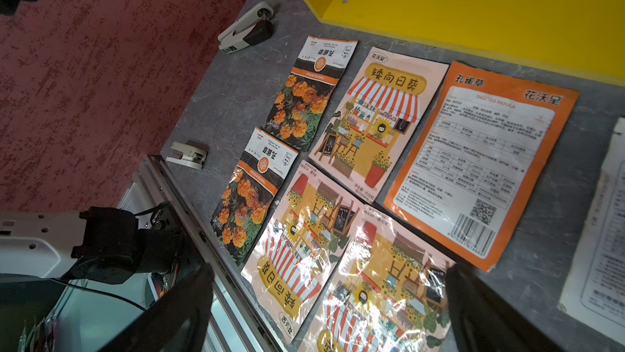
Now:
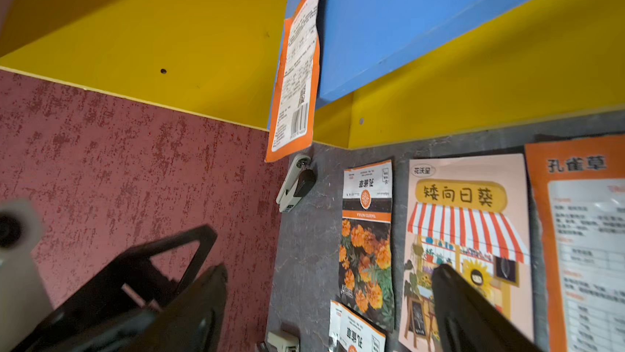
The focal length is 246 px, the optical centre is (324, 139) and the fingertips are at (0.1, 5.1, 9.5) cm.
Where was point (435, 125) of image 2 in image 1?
[404, 29]
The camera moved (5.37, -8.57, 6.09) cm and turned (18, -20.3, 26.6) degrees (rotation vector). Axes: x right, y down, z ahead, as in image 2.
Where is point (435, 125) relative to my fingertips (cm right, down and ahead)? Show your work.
In image 1: (404, 29)
Lens distortion: small, but non-square pixels can throw off triangulation
Depth ≈ 25.4 cm
Right of the camera = (x - centre x) × depth / focal length = (435 - 324) × 25.4 / 246 = 11.5 cm
Down from the camera = (y - centre y) × depth / focal length = (125 - 139) × 25.4 / 246 = -1.4 cm
Offset = (right, down, depth) - fingertips = (11.5, -1.4, 25.4) - (0.1, 5.1, 9.5) = (11.4, -6.5, 15.9) cm
Between the fingers? no
